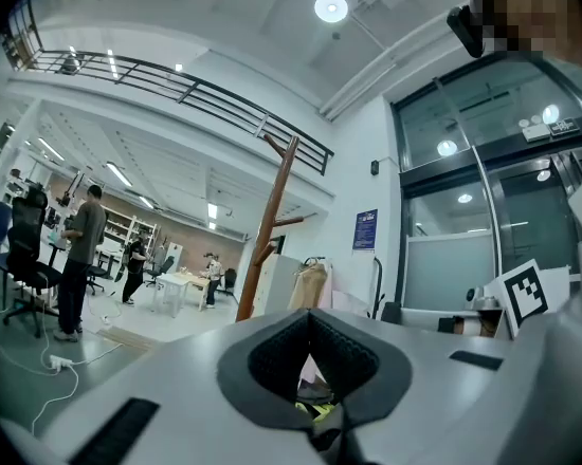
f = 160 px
### Depth check: which is nearer the camera, the point at <397, 127> or the point at <214, 316>? Tell me briefly.
It's the point at <397, 127>.

### the point at <256, 227> further than 7.9 meters from cam
Write 1 for yes and 0 for no.
0

### How much more remote from the camera is the point at <230, 178> than the point at <405, 215>? (Unit: m) Tell me briefly.
1.13 meters, approximately.

### distance camera the point at <292, 182>
(Unit: m) Tell me briefly.
About 2.21 meters.

